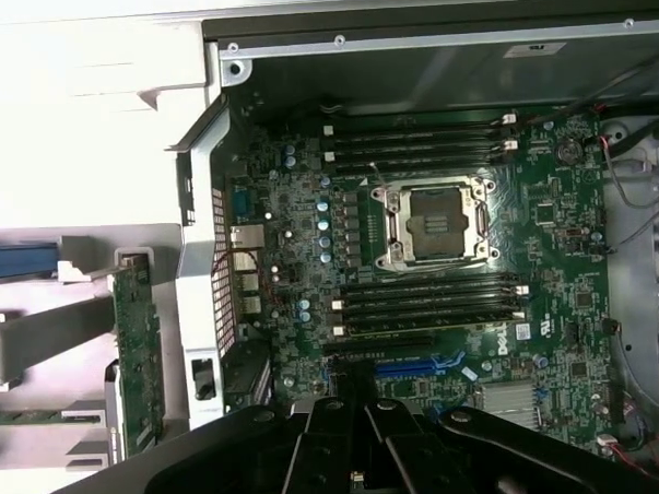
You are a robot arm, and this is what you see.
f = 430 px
[request] What's the camera's distance to point [487, 174]?
[reply] It's about 0.351 m away.
[request] depth of point [142, 189]
[reply] 0.366 m.
[request] What's the length of the vector from point [638, 406] to point [395, 374]?
[reply] I'd say 0.209 m.
[request] i need the depth for point [395, 374]
[reply] About 0.352 m from the camera.
[request] Point [79, 78] — depth?
[reply] Point [79, 78] sits about 0.362 m away.
[request] Quick one: depth of point [136, 242]?
[reply] Around 0.363 m.
